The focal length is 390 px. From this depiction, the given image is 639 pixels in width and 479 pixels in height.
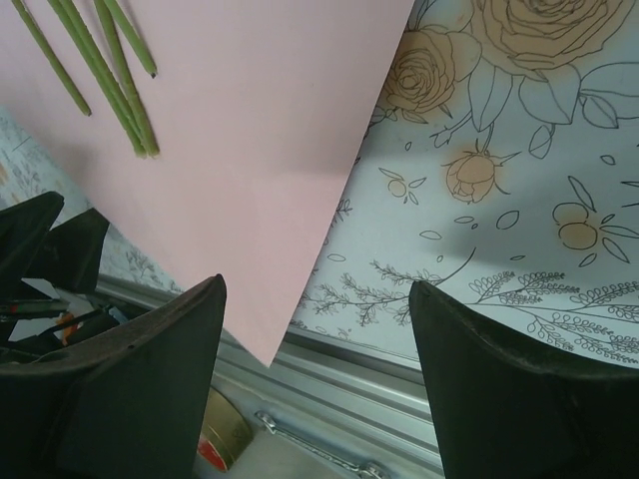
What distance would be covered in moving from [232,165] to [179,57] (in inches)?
2.25

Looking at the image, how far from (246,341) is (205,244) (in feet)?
0.29

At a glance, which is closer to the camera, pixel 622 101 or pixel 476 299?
pixel 622 101

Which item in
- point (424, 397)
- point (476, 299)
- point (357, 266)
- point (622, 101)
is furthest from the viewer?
point (424, 397)

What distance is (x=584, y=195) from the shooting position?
0.384 feet

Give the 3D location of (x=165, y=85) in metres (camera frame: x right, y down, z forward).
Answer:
(-0.083, -0.081, 0.208)

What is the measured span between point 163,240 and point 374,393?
19.6cm

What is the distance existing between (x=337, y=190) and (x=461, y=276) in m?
0.06

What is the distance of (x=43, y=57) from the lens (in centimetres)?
27.3

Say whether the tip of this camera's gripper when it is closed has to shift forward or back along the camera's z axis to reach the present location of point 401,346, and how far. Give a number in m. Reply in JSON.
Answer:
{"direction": "forward", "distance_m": 0.055}

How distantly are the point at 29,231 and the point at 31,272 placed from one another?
3.15 inches

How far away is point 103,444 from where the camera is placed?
0.07 meters

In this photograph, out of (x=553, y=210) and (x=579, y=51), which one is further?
(x=553, y=210)

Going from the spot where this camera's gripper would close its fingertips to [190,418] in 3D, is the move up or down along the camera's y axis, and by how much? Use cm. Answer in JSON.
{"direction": "down", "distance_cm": 3.2}

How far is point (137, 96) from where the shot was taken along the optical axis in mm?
227

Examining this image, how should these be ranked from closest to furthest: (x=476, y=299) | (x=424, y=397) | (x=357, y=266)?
(x=476, y=299), (x=357, y=266), (x=424, y=397)

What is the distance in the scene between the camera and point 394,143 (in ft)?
0.48

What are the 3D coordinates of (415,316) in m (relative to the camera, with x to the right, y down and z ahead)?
(0.034, 0.029, 0.143)

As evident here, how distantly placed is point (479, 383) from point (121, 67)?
0.24 meters

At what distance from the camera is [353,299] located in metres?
0.21

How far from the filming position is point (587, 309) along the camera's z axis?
0.14 m

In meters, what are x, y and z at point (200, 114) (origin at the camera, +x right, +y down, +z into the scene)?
(-0.063, -0.064, 0.203)

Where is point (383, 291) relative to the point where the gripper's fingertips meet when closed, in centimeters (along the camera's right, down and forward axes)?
(3.2, 0.7, 4.2)

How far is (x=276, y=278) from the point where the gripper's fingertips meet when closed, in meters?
0.10

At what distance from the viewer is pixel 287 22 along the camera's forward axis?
0.15m

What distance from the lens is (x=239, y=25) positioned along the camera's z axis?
0.524 feet
